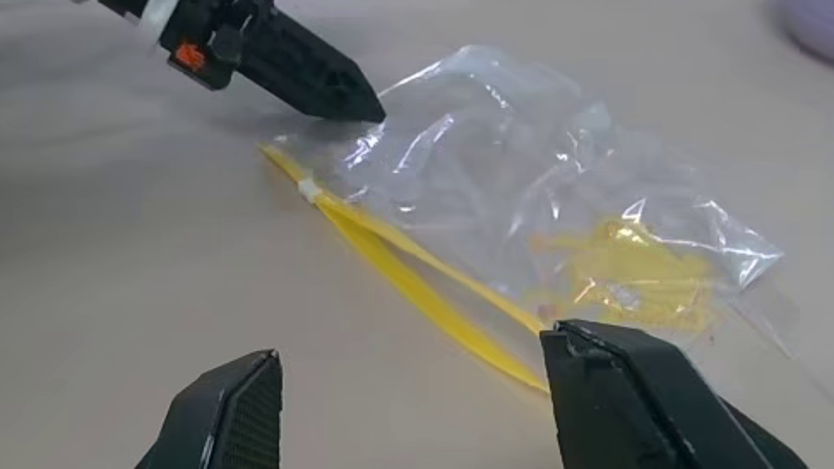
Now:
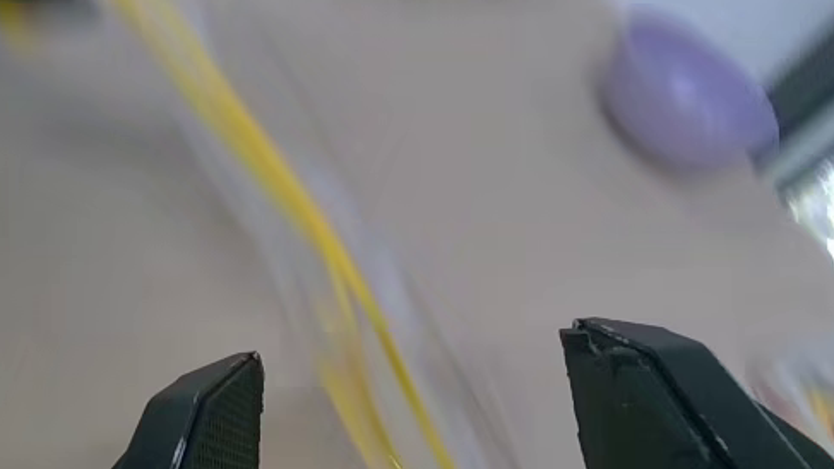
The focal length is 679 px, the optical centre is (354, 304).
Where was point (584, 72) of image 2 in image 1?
[757, 6]
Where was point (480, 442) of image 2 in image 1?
[734, 317]
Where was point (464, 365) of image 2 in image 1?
[700, 257]
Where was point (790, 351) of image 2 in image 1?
out of view
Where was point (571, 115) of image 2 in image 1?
[753, 44]
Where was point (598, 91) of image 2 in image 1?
[777, 19]
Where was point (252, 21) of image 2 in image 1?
[435, 31]
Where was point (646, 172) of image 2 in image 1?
out of view
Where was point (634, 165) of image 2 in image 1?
out of view
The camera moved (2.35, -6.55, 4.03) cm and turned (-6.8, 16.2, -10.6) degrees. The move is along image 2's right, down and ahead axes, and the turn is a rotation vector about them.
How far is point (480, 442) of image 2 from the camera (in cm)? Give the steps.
Same point in image 1: (734, 317)
Lens distortion: small
Without the rotation = (734, 317) rotated by (6.8, -16.2, 10.6) degrees = (511, 285)
Parallax in y = 285 - 442 = -157 px
Pixels from centre = 285 - 304 = -19 px
Depth = (focal length * move down - pixels from centre * move ahead) / parallax = (679 * (-6.55) - (-19) * 4.03) / (-157) = (-4447.45 - (-76.57)) / (-157) = -4370.88 / (-157) = 27.8 cm
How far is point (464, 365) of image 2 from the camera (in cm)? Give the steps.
Same point in image 1: (700, 257)
Lens distortion: small
Without the rotation = (700, 257) rotated by (6.8, -16.2, 10.6) degrees = (496, 226)
Parallax in y = 226 - 365 = -139 px
Pixels from centre = 226 - 304 = -78 px
Depth = (focal length * move down - pixels from centre * move ahead) / parallax = (679 * (-6.55) - (-78) * 4.03) / (-139) = (-4447.45 - (-314.34)) / (-139) = -4133.11 / (-139) = 29.7 cm
